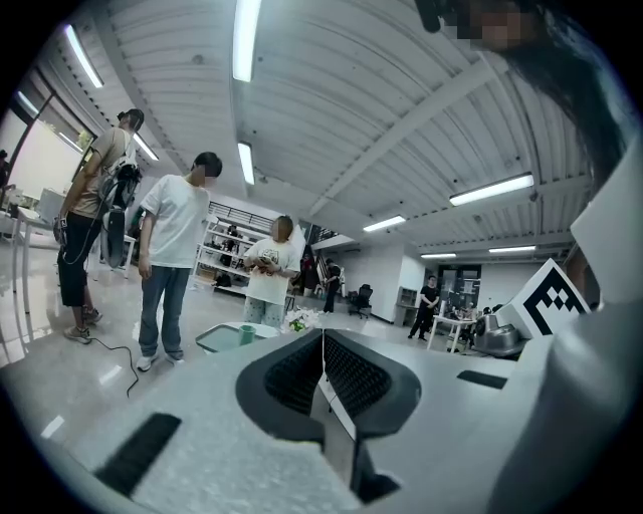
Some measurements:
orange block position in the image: Not found.
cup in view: 1.
